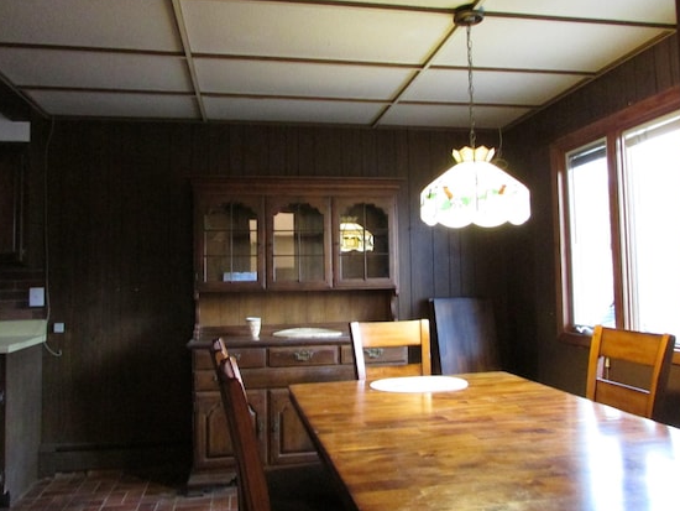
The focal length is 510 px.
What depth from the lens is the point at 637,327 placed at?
2746mm

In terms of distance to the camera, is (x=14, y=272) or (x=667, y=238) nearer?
(x=667, y=238)

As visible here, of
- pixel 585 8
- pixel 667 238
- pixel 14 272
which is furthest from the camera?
pixel 14 272

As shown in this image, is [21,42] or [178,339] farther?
[178,339]

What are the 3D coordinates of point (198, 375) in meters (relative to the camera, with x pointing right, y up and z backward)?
(-0.86, -0.73, -3.11)

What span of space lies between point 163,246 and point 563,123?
9.23ft

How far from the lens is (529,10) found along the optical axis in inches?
84.6

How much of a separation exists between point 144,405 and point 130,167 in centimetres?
166

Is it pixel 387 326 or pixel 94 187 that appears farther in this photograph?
pixel 94 187

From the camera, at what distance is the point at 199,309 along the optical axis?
11.6ft

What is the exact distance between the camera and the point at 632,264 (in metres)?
2.77

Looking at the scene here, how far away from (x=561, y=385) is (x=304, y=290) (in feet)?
5.90

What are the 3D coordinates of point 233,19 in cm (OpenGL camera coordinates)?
(-46, 103, -218)

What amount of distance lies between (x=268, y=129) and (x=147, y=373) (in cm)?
193

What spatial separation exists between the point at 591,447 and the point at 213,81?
2.56m

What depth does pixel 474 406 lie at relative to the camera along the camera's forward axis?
1.80 m

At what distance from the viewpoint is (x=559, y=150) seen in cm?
333

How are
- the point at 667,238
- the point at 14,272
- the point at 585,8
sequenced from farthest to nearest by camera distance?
the point at 14,272
the point at 667,238
the point at 585,8

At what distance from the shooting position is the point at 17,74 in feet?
9.07

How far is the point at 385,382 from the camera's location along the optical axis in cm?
218

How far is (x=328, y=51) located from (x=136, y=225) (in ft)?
6.23

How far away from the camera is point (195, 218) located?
336 cm

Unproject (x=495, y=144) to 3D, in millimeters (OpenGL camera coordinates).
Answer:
(1234, 886, -4026)
